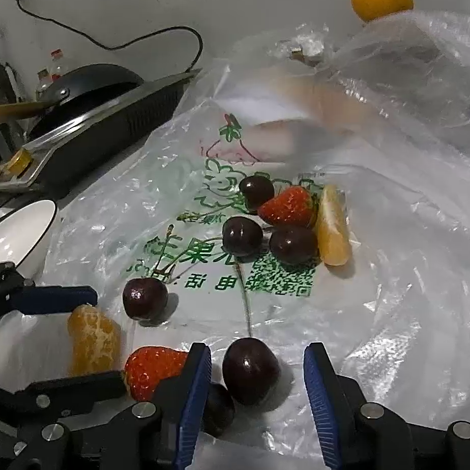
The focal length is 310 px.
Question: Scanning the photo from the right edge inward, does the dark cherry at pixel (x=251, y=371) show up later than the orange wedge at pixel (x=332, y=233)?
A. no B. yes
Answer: B

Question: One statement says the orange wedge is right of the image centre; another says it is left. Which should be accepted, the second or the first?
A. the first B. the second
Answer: A

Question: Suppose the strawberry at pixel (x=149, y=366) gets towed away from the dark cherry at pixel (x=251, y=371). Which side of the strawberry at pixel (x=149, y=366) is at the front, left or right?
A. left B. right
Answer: A

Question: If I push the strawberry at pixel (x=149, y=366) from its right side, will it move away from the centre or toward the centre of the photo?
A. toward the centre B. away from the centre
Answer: B

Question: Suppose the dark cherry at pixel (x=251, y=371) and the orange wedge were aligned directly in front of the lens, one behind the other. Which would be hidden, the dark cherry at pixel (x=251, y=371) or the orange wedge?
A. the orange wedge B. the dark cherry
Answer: A

